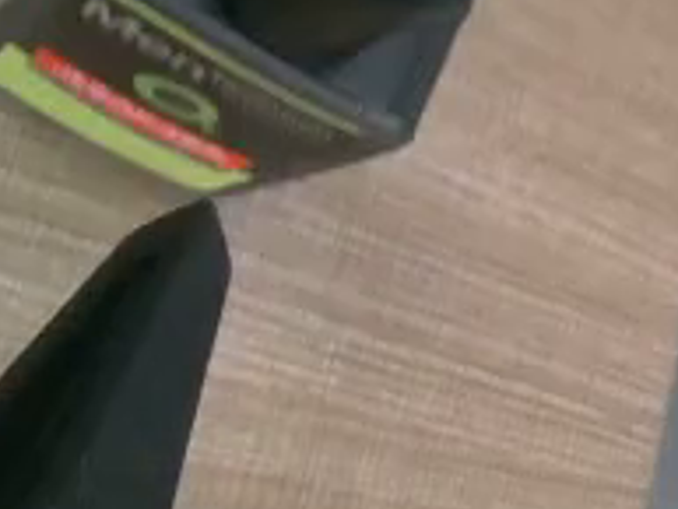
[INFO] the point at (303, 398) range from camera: 30.6 centimeters
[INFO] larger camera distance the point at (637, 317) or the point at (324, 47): the point at (637, 317)
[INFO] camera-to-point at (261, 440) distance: 30.0 centimeters
